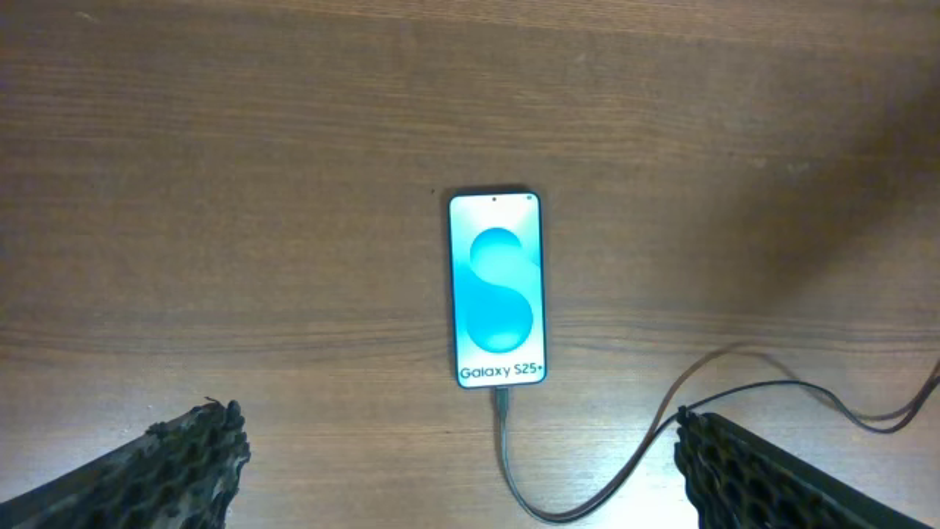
(1) narrower than 3.3 centimetres, the phone? Write 1 for yes and 0 for no.
Solution: 0
(2) Can u tell how long the phone is
I need it in cm. Digits only.
Solution: 15.7
(3) The phone — depth, in cm? Digits only.
Solution: 38.9
